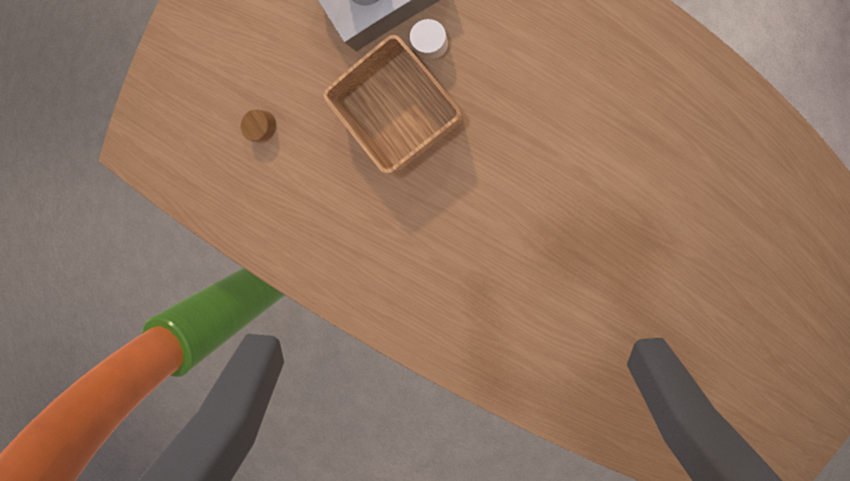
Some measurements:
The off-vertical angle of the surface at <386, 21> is 1 degree.
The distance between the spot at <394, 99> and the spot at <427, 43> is 6.8 centimetres.
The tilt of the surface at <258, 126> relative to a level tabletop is 0 degrees.
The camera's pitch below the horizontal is 76 degrees.
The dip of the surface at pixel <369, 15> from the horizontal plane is 0 degrees.
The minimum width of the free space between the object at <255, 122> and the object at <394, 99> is 7.7 centimetres.
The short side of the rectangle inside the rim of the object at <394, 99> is 8.2 centimetres.
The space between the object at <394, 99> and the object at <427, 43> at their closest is 0.5 centimetres.
